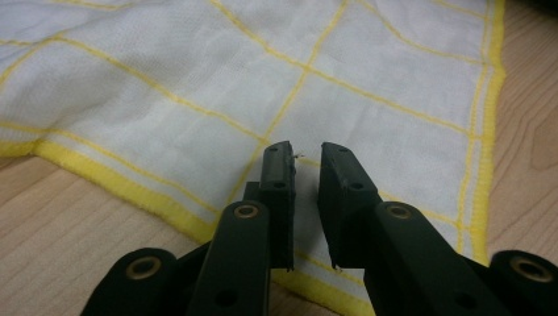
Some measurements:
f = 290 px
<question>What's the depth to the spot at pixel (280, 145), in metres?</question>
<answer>0.095 m.</answer>
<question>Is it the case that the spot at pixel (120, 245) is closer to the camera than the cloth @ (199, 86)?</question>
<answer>Yes.</answer>
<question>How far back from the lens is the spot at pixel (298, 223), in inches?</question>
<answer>3.7 in.</answer>
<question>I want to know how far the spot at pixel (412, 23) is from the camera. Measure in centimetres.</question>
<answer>16.7 cm.</answer>
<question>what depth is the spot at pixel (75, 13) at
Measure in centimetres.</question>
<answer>14.1 cm.</answer>
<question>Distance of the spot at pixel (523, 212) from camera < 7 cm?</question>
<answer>No.</answer>
